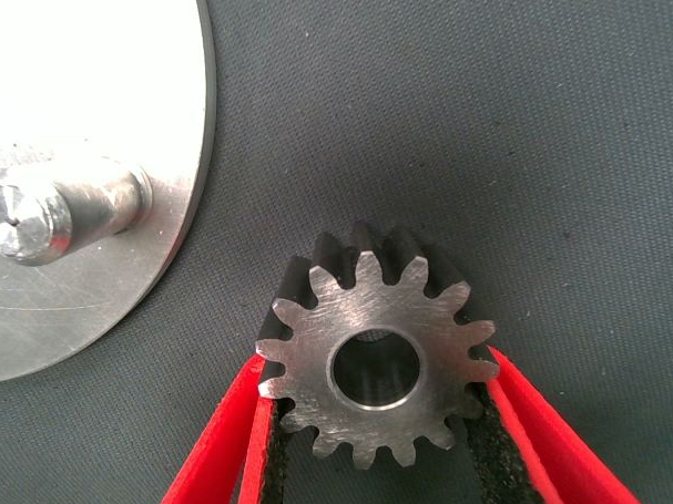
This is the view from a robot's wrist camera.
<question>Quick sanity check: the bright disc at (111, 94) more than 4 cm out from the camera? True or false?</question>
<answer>True</answer>
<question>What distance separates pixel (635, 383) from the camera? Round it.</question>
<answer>10 cm</answer>
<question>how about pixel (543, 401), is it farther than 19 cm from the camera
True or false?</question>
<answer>False</answer>
